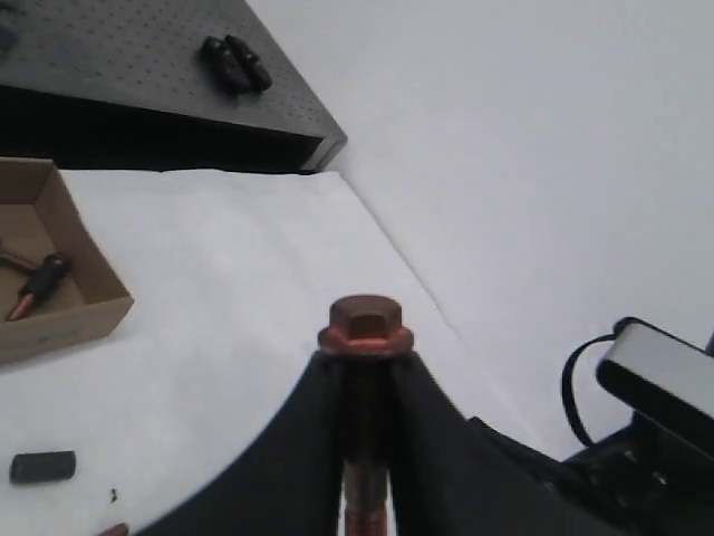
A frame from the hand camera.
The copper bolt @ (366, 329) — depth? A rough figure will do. roughly 105 mm
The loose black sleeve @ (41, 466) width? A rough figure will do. roughly 19 mm
